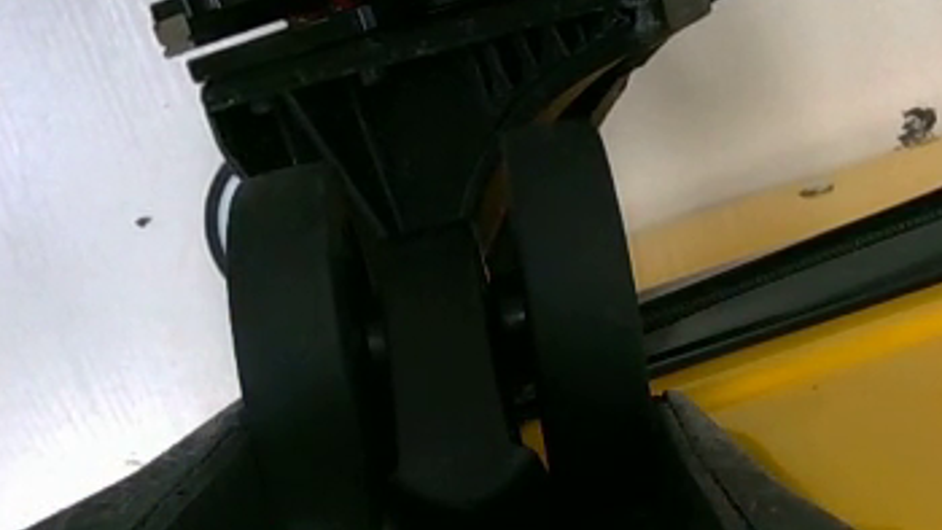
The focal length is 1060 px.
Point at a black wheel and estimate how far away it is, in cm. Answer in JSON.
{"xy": [297, 270], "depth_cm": 12.0}
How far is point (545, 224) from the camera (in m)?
0.124
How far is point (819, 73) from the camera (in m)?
0.338
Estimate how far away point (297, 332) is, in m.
0.116
